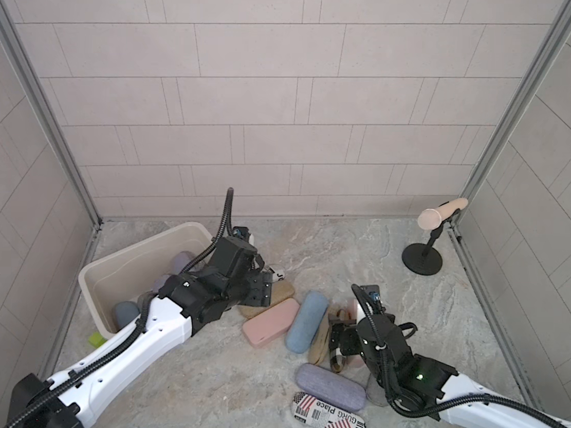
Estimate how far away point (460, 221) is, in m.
1.243
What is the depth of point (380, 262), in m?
1.118
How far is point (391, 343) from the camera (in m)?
0.581
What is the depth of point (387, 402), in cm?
59.4
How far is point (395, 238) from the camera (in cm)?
117.4
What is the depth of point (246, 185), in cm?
116.9
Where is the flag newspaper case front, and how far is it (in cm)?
(345, 426), 79.2 cm
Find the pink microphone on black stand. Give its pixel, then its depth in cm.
(425, 260), 110.2 cm
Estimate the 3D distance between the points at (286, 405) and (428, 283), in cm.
53.7
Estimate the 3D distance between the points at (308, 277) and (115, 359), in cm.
70.2
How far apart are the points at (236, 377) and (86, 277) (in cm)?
41.4
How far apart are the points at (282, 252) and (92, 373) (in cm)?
76.0
